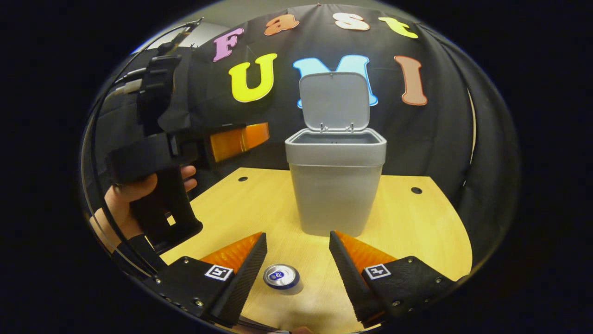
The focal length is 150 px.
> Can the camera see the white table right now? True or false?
false
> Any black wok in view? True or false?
false
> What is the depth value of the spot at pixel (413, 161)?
56.6 centimetres
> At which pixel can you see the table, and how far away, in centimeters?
(417, 222), 33.7 centimetres
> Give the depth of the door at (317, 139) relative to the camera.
not in this picture
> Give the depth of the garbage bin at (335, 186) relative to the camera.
27.6 centimetres
